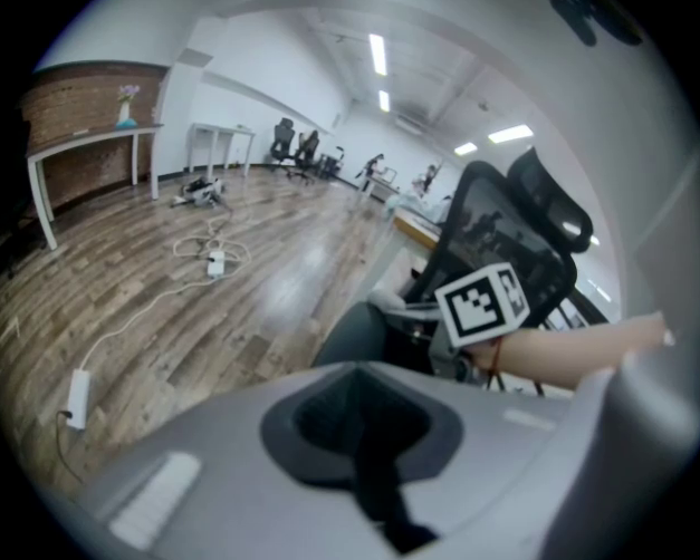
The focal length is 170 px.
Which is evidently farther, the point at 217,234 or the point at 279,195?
the point at 279,195

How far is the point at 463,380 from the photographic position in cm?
17.4

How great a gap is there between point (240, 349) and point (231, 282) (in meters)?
0.442

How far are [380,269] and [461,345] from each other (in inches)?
16.12

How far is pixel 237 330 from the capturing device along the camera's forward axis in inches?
28.81

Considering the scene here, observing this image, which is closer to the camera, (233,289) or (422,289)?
(422,289)

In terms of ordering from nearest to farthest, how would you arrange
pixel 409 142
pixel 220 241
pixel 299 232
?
pixel 220 241, pixel 299 232, pixel 409 142

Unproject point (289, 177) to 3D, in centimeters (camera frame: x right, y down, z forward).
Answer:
(-134.5, -227.2, 329.4)

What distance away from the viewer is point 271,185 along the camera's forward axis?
8.119 feet

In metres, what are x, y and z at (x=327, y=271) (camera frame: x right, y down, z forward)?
(-0.187, -0.070, 1.391)

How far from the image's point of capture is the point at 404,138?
4.309 metres

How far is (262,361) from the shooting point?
685 mm

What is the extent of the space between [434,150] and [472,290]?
251.27 inches

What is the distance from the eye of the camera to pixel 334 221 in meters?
2.309

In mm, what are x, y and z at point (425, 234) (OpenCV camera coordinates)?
(209, -126, 431)

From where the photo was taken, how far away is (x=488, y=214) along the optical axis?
32.9cm

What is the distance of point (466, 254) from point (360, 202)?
4.215 metres

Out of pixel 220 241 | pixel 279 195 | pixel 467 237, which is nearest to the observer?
pixel 467 237

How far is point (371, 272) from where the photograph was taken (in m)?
0.566

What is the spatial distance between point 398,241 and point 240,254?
1.129m

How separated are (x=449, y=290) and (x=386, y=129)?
6.475 meters

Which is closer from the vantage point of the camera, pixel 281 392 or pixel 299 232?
pixel 281 392

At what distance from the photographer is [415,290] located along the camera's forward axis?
1.340 ft
